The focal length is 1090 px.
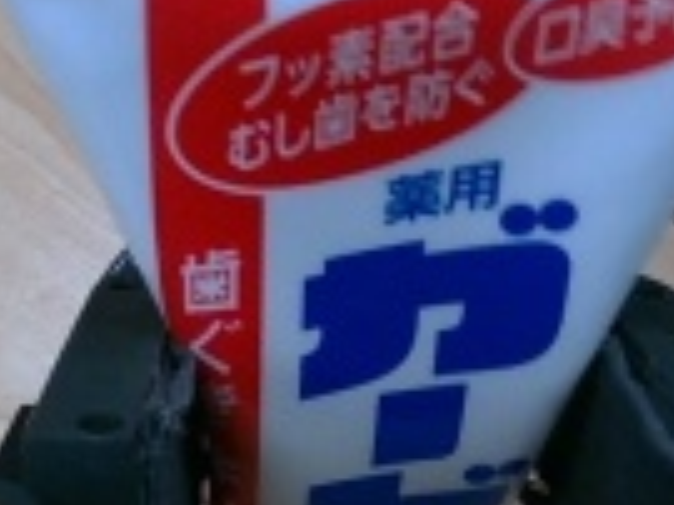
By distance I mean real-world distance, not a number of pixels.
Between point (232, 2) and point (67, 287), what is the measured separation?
0.589 feet

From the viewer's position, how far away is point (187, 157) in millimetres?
67

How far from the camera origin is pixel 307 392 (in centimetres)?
8.2

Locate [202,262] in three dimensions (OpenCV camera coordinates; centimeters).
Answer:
(-0.9, 0.1, 7.4)

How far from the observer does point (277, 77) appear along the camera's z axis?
0.208ft

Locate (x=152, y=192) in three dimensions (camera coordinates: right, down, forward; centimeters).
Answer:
(-1.2, -0.4, 7.0)

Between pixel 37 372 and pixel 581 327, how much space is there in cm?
16.0

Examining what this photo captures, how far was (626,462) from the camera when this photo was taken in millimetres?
83

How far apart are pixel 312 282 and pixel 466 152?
0.014 m

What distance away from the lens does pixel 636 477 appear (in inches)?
3.23

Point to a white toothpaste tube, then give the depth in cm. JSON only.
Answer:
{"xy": [431, 87], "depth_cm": 6.4}

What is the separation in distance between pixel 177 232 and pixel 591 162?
0.089ft

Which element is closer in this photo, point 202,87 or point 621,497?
point 202,87

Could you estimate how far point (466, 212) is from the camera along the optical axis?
71 millimetres

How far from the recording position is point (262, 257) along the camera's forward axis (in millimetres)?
73

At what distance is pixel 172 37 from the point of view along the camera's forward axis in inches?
2.42
